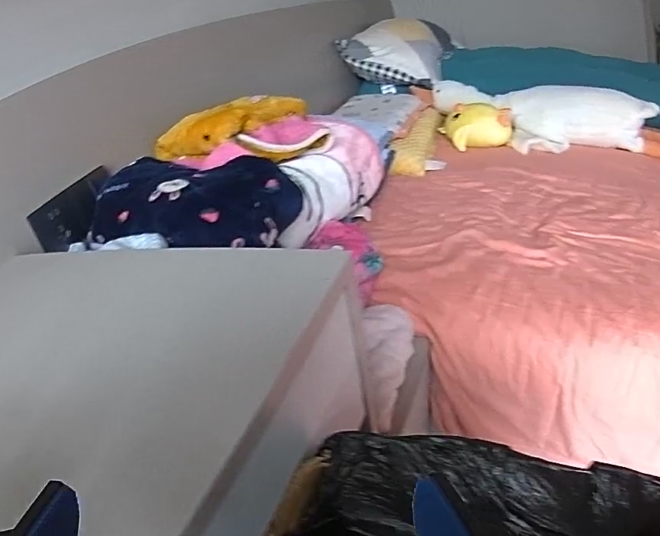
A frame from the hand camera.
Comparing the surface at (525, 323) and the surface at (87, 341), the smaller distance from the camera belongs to the surface at (87, 341).
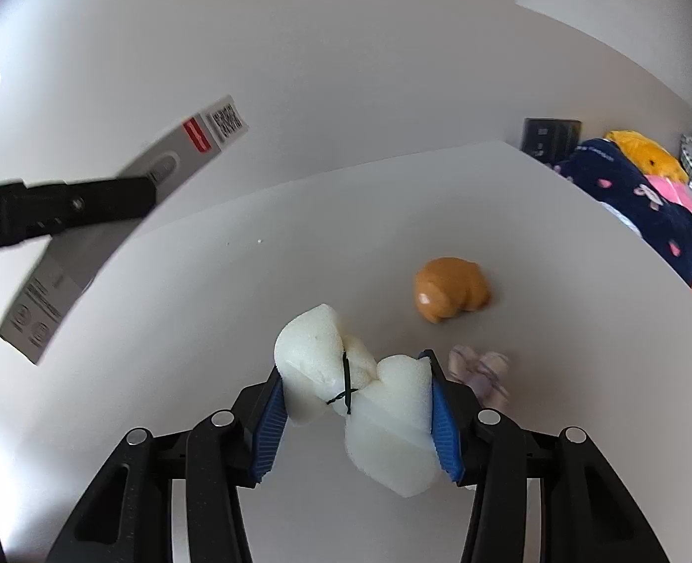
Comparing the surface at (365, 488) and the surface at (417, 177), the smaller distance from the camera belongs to the surface at (365, 488).
